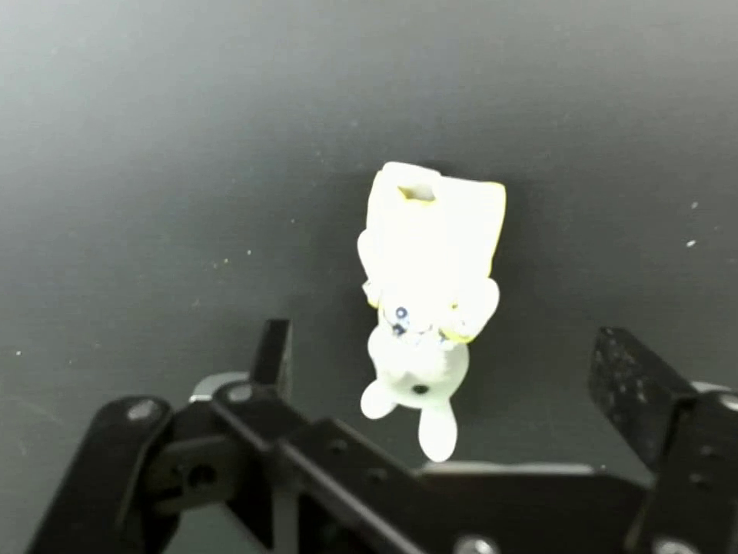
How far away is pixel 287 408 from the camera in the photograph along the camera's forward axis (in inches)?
4.32

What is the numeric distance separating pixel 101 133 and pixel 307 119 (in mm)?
65

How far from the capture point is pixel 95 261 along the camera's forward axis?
0.629 ft

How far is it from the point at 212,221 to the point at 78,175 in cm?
4.5

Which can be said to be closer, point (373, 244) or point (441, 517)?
point (441, 517)

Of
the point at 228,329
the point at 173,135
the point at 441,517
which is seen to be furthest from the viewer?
the point at 228,329

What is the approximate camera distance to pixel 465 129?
17.7 cm

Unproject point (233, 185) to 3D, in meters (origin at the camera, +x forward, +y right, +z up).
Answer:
(0.182, -0.044, 0.030)

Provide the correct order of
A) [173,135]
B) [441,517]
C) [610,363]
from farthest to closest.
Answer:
[173,135] → [610,363] → [441,517]

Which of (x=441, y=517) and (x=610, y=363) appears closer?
(x=441, y=517)

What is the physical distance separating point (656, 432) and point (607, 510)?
53mm

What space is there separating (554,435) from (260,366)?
146 millimetres

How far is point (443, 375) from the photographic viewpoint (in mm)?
177

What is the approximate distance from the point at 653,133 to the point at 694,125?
0.012m

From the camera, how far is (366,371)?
0.213m

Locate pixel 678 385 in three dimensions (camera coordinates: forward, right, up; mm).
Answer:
(131, 69, -25)

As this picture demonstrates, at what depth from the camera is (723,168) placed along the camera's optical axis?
184mm

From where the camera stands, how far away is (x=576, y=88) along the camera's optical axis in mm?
173

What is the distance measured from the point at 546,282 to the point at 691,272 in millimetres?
48

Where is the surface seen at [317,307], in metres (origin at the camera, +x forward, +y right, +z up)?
(0.201, -0.019, -0.011)

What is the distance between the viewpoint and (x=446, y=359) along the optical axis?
17.6 centimetres

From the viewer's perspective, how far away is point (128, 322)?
20.2 cm

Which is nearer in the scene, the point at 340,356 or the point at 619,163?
the point at 619,163
